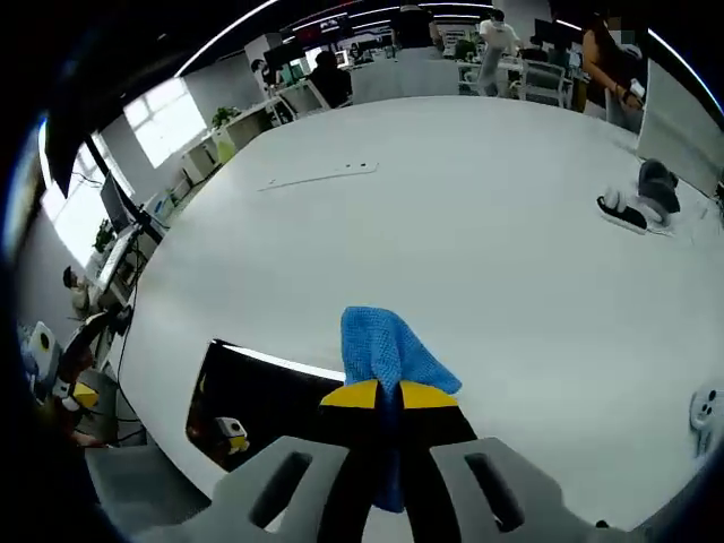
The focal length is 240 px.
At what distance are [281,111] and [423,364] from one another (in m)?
4.22

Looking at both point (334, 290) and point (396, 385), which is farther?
point (334, 290)

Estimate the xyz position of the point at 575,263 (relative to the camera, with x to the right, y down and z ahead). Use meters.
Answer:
(0.246, -0.014, 0.216)

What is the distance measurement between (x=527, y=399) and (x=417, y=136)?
55.0cm

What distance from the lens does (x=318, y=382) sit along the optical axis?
208 millimetres

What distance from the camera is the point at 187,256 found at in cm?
43.3

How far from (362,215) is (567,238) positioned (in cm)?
29.7

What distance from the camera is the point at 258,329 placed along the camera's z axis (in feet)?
0.87

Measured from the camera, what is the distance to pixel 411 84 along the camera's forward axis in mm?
753

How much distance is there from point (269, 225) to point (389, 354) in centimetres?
36.9

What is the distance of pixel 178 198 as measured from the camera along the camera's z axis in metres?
3.21

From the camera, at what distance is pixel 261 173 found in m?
0.58

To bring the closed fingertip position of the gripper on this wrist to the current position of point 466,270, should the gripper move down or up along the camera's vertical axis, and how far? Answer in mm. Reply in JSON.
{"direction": "up", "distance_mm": 60}

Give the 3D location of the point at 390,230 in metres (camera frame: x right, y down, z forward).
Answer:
(0.021, -0.059, 0.313)

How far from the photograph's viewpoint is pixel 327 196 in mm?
403

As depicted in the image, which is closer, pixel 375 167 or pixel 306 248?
pixel 306 248

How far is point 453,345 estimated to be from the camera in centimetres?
20.5

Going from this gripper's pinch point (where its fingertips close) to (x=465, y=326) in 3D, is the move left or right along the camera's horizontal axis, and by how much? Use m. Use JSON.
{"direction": "right", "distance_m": 0.075}

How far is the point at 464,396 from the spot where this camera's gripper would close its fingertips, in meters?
0.10

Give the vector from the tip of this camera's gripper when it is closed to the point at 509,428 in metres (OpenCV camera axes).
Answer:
(0.103, 0.075, 0.019)

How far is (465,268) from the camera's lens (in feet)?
0.82

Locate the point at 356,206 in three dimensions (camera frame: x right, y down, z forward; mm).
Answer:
(-28, -107, 363)

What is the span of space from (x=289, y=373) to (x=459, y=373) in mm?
167

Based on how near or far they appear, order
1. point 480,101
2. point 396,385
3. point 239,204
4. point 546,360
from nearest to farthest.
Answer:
point 396,385 < point 546,360 < point 239,204 < point 480,101

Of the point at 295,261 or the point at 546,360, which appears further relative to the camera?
the point at 295,261

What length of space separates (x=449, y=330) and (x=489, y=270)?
85 mm

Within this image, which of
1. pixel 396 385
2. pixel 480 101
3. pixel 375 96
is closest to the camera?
pixel 396 385
